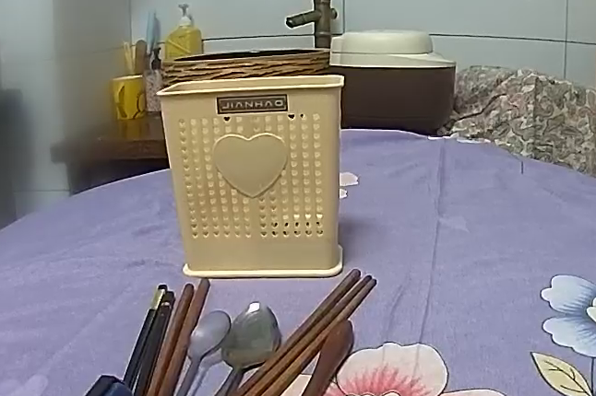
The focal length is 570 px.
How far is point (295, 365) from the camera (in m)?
0.331
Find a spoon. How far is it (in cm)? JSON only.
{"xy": [256, 336], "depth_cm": 34.4}
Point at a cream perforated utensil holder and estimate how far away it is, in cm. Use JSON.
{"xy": [256, 149], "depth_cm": 41.6}
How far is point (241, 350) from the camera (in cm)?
33.8
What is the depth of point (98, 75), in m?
1.238
